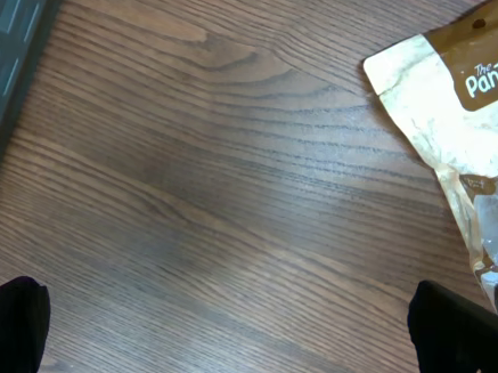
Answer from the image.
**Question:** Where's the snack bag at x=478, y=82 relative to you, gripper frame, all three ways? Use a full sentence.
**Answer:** It needs 17.9 cm to the right, 1.4 cm up and 18.5 cm forward.

